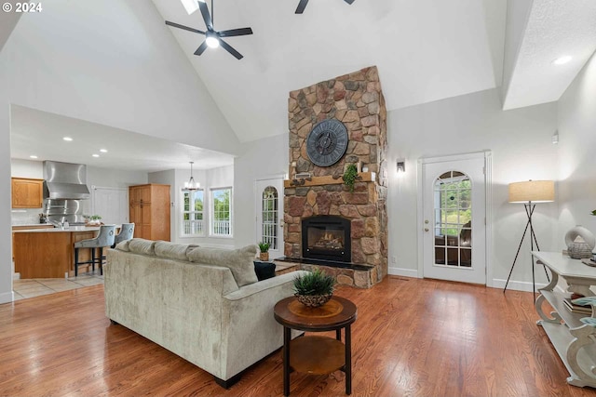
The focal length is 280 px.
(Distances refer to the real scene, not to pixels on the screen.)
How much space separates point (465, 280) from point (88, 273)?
6767 millimetres

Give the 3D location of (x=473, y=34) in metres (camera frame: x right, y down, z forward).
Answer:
(2.38, -2.22, 3.74)

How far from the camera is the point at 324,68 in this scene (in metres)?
4.87

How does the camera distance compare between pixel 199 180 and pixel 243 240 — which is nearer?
pixel 243 240

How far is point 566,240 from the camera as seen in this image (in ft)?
9.00

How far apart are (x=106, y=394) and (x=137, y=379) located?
196 mm

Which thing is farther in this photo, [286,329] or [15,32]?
[15,32]

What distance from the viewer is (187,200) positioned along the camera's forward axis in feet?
29.8

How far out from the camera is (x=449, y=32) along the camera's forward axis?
3.80m

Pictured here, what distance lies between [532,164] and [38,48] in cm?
711

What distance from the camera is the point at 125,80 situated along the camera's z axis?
470 cm

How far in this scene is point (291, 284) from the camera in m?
2.37

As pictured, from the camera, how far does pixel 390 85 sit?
15.4ft

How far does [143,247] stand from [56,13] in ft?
12.8

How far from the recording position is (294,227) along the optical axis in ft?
17.5

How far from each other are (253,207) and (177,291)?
4.63 metres

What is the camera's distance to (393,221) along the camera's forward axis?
5004 millimetres

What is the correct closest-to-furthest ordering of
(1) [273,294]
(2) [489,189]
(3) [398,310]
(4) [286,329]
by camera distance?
(4) [286,329]
(1) [273,294]
(3) [398,310]
(2) [489,189]

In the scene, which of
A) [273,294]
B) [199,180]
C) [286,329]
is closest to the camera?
[286,329]

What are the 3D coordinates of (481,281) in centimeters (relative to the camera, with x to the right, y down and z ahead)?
(284, 128, 426)

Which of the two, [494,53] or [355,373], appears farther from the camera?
[494,53]

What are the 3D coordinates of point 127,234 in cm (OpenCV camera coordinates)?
(-354, 75, 571)

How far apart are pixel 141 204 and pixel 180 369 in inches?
306
